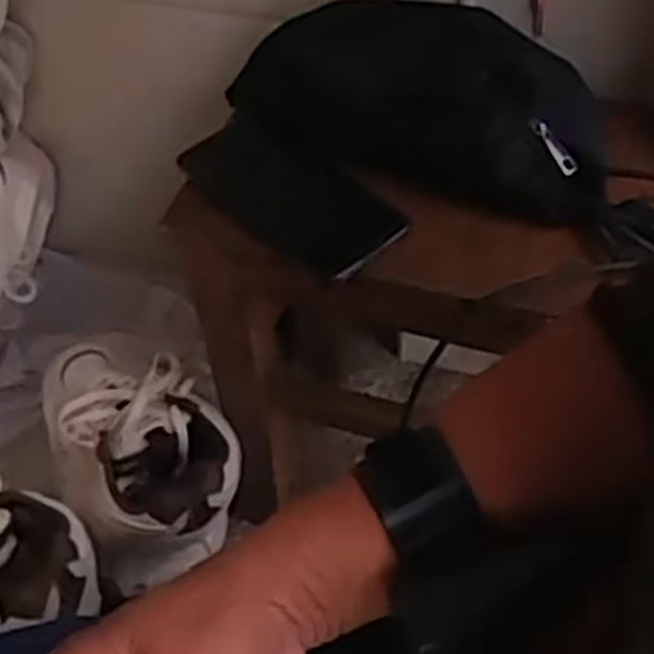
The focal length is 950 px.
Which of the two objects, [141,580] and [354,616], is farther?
[141,580]

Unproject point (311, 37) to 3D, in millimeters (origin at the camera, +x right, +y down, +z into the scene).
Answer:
(-11, -215, 697)

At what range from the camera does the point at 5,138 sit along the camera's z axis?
0.941 m

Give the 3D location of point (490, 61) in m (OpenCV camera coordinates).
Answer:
(0.118, -0.191, 0.669)

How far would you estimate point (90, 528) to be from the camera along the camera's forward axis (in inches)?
30.37

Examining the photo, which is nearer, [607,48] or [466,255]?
[466,255]

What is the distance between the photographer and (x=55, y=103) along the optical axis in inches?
40.45

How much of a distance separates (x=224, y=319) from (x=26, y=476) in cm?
39.5

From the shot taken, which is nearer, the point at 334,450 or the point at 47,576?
the point at 47,576

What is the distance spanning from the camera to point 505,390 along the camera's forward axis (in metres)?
0.404

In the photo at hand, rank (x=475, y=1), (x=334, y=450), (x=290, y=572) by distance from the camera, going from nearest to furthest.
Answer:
1. (x=290, y=572)
2. (x=475, y=1)
3. (x=334, y=450)

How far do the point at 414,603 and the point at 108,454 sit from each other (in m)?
0.447

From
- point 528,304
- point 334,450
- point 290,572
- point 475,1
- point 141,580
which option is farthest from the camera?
point 334,450

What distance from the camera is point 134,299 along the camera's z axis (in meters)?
1.081

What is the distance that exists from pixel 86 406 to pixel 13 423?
0.864 feet

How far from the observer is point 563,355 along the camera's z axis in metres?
0.390

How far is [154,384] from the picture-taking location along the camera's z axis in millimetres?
794

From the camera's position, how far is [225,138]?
0.682m

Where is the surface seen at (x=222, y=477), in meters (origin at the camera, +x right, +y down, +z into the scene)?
(-0.079, 0.116, 0.761)

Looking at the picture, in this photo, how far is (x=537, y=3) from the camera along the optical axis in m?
0.675

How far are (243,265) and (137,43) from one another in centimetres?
41.4

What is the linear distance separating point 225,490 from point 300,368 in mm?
243

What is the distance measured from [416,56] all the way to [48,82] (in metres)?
0.473
